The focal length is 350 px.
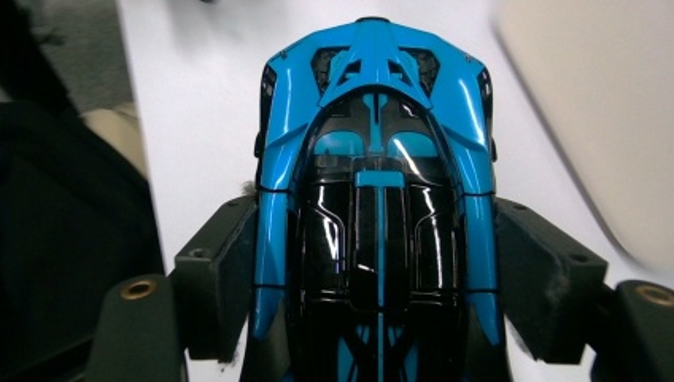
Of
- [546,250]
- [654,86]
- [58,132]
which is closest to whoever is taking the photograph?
[546,250]

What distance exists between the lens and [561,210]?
24.1 centimetres

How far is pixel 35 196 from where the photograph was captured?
0.875 ft

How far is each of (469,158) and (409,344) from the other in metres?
0.04

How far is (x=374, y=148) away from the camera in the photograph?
83 mm

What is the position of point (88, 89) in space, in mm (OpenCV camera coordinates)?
(-745, -303, 1029)

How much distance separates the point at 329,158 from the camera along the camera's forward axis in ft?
0.27

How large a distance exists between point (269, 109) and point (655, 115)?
12.84 inches

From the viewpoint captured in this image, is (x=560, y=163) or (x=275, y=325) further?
(x=560, y=163)

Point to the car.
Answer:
(374,159)

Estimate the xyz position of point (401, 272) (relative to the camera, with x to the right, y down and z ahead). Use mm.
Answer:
(14, 18, 74)

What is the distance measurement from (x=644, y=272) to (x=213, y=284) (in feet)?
0.92

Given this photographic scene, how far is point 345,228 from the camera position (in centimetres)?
7.7

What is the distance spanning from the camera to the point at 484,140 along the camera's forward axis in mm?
82

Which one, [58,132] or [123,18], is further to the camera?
[58,132]

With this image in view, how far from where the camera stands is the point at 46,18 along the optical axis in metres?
1.12

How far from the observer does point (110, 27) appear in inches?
43.90

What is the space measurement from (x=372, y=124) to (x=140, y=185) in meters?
0.30
